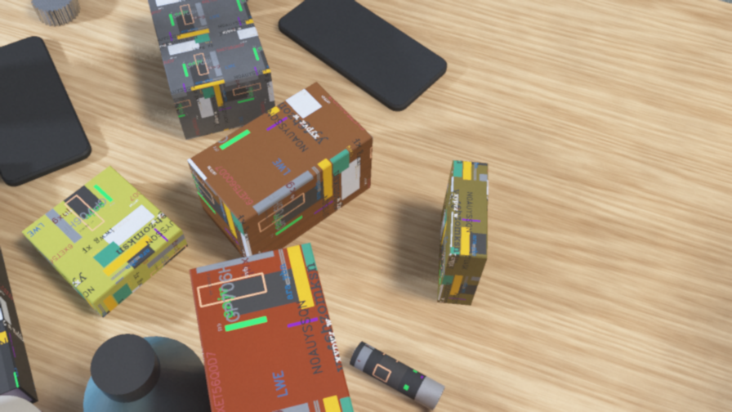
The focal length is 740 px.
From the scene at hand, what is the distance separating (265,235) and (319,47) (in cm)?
21.1

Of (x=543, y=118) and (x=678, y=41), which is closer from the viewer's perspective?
(x=543, y=118)

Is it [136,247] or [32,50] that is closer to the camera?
[136,247]

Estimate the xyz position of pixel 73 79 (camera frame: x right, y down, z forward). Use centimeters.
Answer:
(-25.6, -11.0, 64.8)

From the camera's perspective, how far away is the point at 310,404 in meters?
0.295

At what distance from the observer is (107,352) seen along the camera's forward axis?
354 mm

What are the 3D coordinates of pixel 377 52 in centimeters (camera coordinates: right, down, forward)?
(1.1, -13.6, 66.1)

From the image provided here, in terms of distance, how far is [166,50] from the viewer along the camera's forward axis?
589 mm

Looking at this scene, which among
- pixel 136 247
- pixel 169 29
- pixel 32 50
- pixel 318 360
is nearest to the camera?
pixel 318 360

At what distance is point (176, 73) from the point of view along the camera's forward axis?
577mm

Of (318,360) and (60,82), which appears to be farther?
(60,82)

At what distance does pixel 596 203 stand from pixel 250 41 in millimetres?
306

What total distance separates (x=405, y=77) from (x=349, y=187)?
0.438 feet

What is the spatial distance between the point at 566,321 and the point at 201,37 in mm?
359

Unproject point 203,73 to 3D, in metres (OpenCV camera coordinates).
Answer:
(-0.127, -0.103, 0.578)

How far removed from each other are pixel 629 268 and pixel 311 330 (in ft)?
1.106

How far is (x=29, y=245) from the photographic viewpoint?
1.848 ft

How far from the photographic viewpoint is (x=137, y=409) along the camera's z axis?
1.189 ft

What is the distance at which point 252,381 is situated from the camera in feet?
0.982

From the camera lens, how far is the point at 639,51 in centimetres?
68.0

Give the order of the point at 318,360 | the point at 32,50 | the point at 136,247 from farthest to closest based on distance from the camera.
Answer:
the point at 32,50
the point at 136,247
the point at 318,360

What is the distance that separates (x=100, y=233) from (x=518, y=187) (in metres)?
0.324

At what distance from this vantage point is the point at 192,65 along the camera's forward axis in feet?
1.907
